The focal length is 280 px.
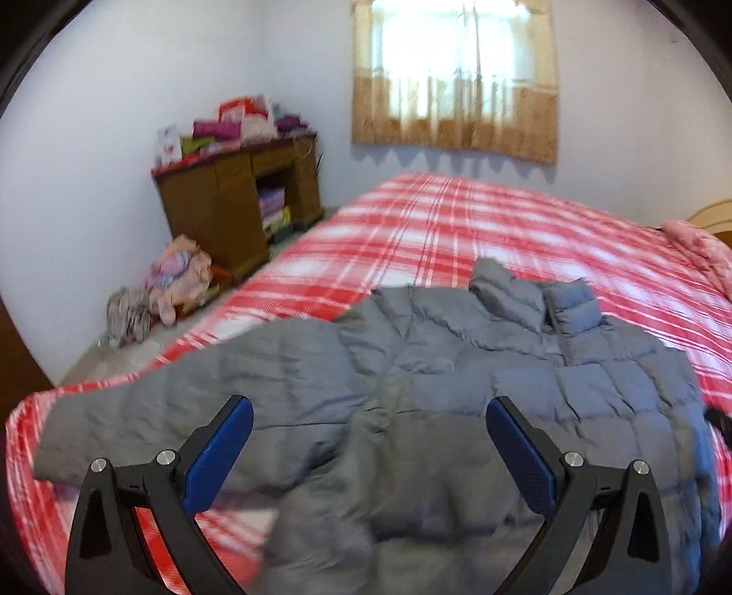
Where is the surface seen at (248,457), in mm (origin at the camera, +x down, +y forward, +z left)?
(95, 156, 79)

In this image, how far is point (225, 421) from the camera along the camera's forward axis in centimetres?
8.6

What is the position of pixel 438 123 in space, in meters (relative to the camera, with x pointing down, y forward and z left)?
(-1.262, 1.513, -0.463)

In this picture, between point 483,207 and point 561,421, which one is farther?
point 483,207

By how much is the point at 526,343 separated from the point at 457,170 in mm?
1847

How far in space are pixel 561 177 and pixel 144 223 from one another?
268.6 cm

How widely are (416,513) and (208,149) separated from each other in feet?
5.081

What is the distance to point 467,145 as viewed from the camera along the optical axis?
1.529 m

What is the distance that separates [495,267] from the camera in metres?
0.331

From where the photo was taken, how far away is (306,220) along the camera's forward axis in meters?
2.008

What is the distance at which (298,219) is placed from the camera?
1973 mm

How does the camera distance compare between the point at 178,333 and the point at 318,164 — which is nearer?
the point at 178,333

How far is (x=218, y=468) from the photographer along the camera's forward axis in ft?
0.241

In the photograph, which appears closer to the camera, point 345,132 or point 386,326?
point 386,326

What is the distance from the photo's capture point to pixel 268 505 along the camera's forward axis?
159 mm

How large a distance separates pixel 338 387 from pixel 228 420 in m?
0.128

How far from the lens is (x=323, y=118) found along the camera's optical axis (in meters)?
1.733

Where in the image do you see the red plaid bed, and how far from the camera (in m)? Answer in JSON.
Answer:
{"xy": [457, 229], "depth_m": 0.563}
